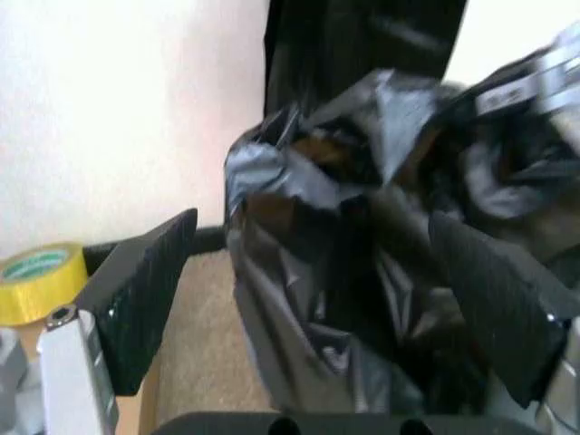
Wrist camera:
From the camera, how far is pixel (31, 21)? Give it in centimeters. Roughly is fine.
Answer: Around 37 cm
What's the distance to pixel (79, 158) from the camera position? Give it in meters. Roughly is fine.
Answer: Around 0.47 m
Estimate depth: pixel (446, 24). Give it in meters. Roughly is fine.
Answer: Around 0.40 m
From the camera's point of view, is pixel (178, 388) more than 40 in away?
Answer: Nope
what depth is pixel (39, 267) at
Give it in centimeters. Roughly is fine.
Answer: Around 49 cm
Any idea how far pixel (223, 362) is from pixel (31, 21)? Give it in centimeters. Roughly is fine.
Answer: Around 44 cm
